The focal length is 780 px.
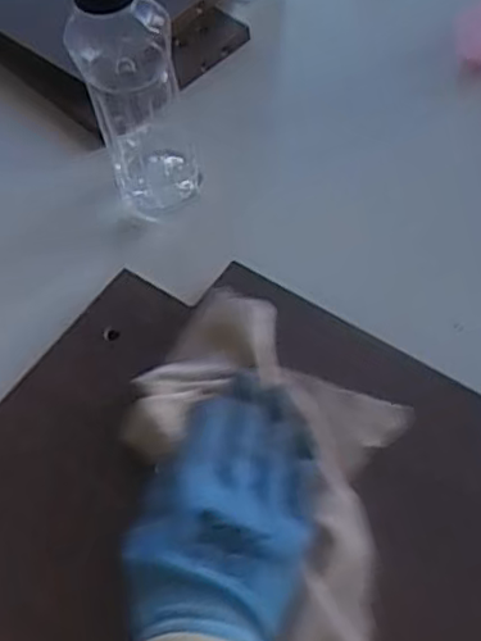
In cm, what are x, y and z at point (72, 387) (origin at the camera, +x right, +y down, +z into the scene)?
(-11.7, 4.6, 55.7)

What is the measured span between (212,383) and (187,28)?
40.4 centimetres

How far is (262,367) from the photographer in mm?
536

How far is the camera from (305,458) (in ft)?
1.633

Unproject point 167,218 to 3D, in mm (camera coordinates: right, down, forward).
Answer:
(-62, -86, 652)

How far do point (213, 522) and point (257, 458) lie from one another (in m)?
0.054

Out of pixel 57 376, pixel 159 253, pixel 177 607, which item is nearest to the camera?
pixel 177 607

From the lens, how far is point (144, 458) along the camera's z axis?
0.522 meters

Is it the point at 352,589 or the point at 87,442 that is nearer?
the point at 352,589

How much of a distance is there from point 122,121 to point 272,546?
394mm

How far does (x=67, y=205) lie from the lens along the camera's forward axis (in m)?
0.663

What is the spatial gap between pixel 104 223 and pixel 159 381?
18.3 centimetres

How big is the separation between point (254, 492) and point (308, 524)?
3.8 cm

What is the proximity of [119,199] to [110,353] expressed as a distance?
0.149 m

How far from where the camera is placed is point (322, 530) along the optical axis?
1.570 ft

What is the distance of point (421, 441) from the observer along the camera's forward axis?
0.509 m

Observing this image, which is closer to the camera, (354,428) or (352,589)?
(352,589)

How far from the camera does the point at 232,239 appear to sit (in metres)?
0.644

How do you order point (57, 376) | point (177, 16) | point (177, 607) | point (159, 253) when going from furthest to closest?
point (177, 16) > point (159, 253) > point (57, 376) > point (177, 607)

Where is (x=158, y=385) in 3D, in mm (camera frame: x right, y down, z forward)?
(-55, 43, 534)

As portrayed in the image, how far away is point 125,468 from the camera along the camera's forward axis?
1.700ft

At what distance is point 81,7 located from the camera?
0.478 metres

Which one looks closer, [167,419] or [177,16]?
[167,419]
